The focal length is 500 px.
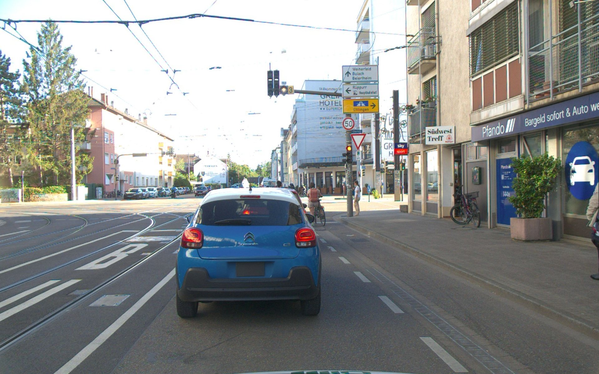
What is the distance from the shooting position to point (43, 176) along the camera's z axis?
59909mm

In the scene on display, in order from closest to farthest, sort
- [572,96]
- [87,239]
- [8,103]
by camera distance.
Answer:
[572,96], [87,239], [8,103]

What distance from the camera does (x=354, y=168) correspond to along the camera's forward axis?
6835 centimetres

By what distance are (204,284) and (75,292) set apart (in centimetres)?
299

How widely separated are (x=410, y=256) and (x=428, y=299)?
3.89 metres

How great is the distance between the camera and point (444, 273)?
8729mm

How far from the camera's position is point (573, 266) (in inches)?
319

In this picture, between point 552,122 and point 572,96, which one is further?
point 552,122

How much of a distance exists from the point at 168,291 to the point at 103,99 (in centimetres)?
7871

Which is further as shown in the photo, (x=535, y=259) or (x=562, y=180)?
(x=562, y=180)

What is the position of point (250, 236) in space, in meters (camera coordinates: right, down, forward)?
(-0.59, 0.54, 5.52)

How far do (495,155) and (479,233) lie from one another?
2594 millimetres

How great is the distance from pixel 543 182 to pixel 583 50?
2845mm

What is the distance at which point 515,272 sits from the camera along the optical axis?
26.0ft

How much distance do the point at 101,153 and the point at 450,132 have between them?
199 feet

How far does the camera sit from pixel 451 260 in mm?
9430

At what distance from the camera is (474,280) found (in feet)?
26.2

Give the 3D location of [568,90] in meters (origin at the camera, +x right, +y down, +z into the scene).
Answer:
(5.30, -1.78, 10.11)

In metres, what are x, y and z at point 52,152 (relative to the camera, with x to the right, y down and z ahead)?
(-30.60, -3.60, 61.19)

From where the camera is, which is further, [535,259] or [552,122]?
[552,122]

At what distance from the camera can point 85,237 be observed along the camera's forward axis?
15378mm

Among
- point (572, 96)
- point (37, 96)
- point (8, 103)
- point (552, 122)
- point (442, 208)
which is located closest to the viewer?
point (572, 96)

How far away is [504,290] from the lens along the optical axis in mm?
7087
